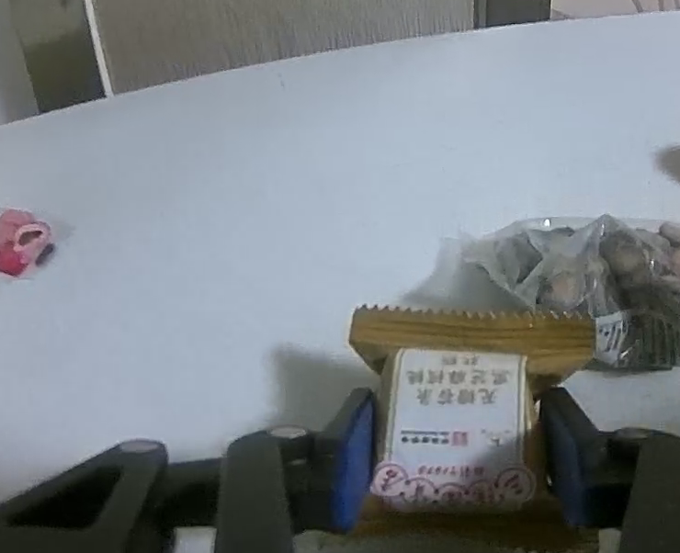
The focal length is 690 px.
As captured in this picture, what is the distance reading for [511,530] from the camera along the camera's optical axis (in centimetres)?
12.7

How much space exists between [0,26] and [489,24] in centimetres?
37.9

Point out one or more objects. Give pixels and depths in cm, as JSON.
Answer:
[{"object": "brown-and-white snack packet", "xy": [457, 419], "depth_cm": 13.5}]

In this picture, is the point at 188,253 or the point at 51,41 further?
the point at 51,41

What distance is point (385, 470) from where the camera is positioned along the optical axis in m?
0.13

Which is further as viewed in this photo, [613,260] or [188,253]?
[188,253]

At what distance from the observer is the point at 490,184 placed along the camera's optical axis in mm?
276

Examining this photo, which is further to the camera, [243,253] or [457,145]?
[457,145]

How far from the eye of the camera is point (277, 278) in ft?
0.80

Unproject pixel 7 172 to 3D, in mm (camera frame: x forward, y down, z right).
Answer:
(325, -51, -175)

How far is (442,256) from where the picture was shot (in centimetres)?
24.3

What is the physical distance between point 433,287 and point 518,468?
0.362ft

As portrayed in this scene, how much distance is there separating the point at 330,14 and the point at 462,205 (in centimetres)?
25.6

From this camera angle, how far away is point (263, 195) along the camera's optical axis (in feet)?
0.93

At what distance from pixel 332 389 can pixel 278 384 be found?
16mm

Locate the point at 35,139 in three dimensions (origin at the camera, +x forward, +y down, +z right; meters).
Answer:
(0.350, -0.073, -0.172)

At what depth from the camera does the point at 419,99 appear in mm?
337

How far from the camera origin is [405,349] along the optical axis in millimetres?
152
